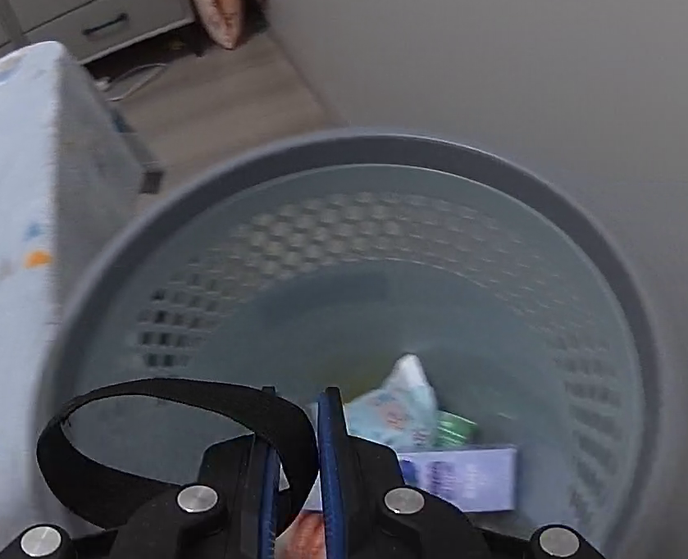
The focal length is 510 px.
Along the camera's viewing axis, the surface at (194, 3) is 1.20m out.
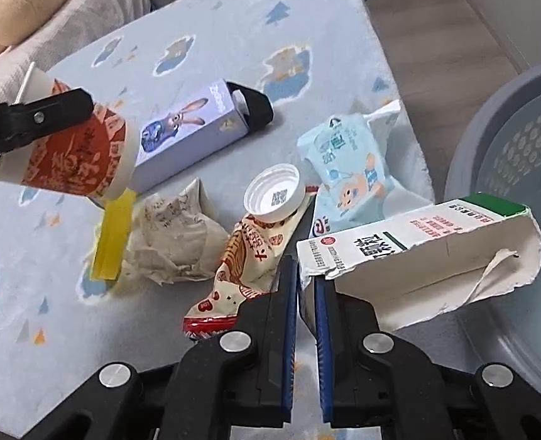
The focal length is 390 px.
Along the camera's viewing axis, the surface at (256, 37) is 0.41m out.
